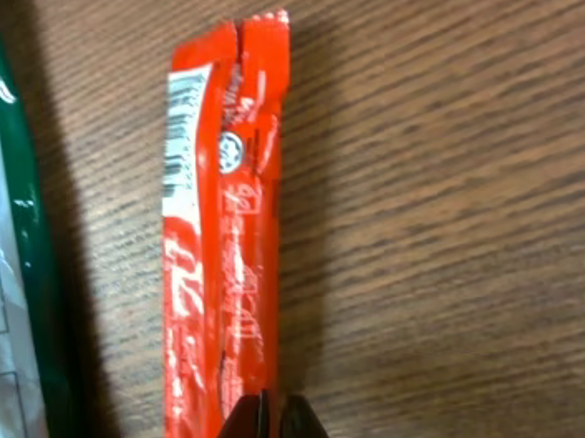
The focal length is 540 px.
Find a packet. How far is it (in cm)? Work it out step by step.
Pixel: (229, 80)
Endpoints: (162, 258), (277, 262)
Span in the image = √((277 - 162)² + (262 - 258)²) = 115 px
True span ≈ 2.4 cm
Distance from the camera = focal length × true span / span in the image = 540 × 2.4 / 115 = 11.3 cm
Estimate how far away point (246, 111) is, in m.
0.104
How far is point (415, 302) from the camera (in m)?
0.108
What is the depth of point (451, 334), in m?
0.106
